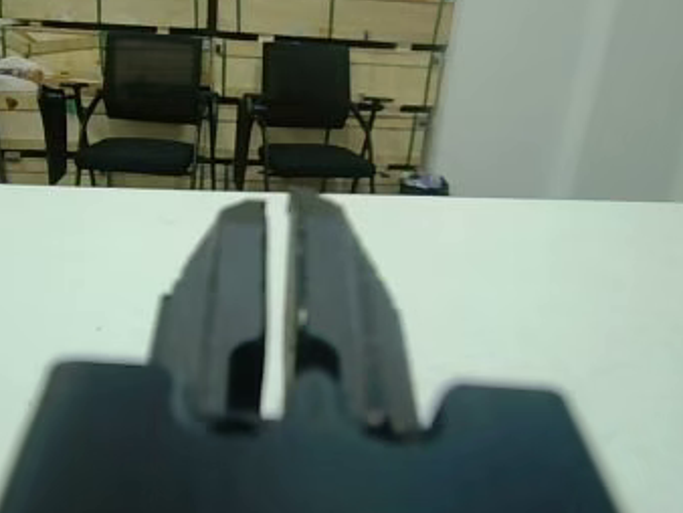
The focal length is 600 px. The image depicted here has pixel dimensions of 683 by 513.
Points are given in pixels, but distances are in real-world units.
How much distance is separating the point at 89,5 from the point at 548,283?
2859 millimetres

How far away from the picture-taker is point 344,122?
2.78 m

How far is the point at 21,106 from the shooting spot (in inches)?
103.85

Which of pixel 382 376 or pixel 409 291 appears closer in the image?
pixel 382 376

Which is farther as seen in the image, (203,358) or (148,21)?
(148,21)

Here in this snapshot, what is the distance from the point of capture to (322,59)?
2.69 meters

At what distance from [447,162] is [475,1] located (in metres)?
0.70

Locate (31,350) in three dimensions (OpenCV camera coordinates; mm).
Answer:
(-175, 53, 319)

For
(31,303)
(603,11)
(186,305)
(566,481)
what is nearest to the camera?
(566,481)

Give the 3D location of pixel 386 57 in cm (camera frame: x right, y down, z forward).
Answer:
(20.8, -93.1, 284.2)

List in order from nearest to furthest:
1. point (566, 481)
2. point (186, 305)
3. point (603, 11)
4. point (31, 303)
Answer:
point (566, 481) < point (186, 305) < point (31, 303) < point (603, 11)

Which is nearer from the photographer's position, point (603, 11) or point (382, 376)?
point (382, 376)

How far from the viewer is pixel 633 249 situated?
0.60m

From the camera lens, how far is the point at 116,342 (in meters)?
0.34

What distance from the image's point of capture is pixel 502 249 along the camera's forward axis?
1.839ft

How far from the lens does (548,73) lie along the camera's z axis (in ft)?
8.94

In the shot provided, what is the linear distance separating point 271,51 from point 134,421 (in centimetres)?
277.5

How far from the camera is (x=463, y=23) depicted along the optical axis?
8.809 ft

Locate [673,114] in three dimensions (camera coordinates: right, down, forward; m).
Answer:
(1.384, -0.597, 2.678)

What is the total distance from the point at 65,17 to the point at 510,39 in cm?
203.0

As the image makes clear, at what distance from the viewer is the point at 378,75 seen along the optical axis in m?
2.87

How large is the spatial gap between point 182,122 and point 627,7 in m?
1.90

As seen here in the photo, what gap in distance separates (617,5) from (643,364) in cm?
258.7
